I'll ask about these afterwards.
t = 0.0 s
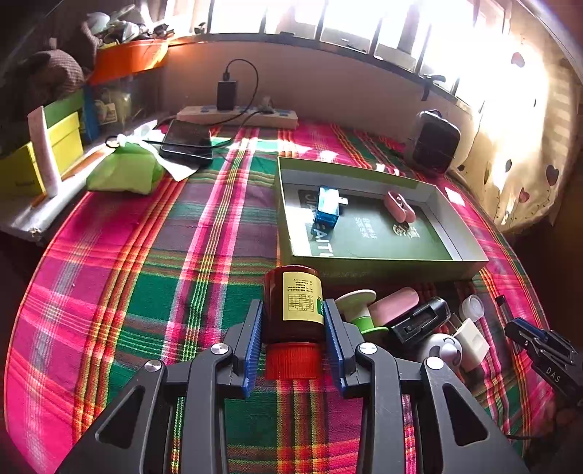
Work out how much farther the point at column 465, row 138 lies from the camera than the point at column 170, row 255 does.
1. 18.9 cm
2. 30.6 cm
2
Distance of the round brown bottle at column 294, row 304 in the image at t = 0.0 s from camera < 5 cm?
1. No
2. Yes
1
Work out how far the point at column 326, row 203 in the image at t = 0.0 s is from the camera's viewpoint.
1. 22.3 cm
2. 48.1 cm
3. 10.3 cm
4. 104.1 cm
1
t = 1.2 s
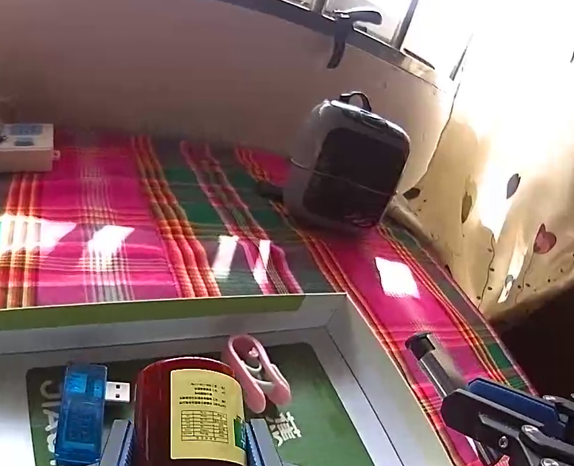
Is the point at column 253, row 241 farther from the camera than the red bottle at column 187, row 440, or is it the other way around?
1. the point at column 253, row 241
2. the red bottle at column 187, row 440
1
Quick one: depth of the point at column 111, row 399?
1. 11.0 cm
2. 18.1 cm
2
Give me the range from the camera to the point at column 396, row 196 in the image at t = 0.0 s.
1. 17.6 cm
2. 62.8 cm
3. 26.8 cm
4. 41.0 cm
3
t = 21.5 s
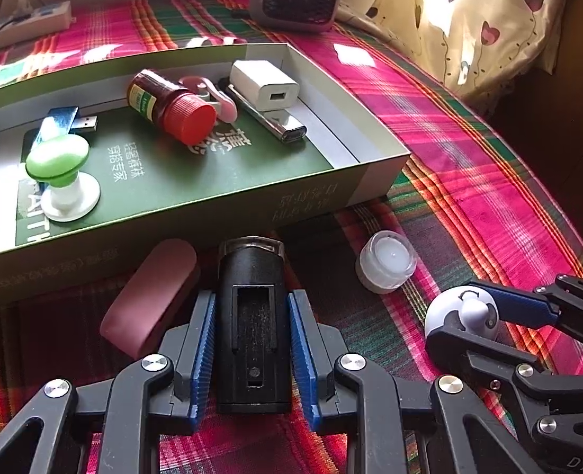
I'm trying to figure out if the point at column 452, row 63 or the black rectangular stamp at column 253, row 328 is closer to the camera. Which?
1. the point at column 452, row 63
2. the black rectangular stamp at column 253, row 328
2
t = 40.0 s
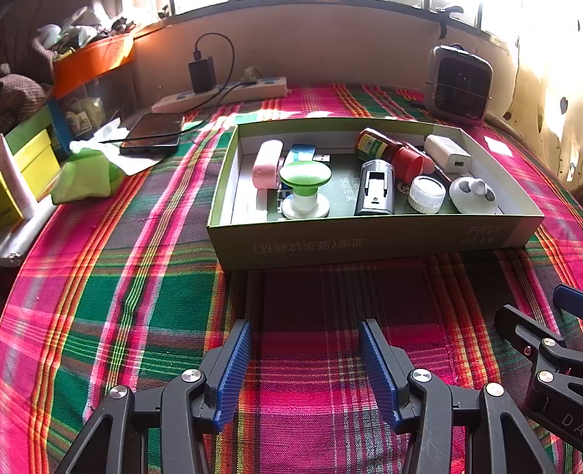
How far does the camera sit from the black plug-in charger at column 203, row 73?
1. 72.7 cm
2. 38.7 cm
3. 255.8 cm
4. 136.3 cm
2
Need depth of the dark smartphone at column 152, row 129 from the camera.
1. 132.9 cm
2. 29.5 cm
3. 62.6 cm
2
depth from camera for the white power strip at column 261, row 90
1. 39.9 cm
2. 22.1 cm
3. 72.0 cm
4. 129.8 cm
1
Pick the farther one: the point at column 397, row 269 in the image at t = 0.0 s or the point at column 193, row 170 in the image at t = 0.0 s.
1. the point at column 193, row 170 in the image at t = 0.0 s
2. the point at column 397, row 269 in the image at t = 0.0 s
1
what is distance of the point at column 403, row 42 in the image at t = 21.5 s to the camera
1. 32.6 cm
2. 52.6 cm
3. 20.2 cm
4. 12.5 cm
2
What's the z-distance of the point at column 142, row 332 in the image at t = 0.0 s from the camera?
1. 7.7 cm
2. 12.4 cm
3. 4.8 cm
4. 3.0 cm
2
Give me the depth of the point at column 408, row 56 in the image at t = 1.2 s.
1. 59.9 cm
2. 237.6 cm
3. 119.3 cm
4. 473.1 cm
1
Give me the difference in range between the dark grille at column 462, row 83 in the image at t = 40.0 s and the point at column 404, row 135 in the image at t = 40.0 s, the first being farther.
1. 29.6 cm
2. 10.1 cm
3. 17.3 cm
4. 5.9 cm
4
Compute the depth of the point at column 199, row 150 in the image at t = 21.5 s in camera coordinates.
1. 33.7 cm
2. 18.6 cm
2
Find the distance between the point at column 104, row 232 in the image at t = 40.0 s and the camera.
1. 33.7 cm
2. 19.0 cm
2
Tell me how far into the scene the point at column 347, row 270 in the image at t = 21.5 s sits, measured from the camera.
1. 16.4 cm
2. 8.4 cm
1
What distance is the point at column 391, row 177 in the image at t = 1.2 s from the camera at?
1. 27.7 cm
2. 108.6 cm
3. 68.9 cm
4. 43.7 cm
4
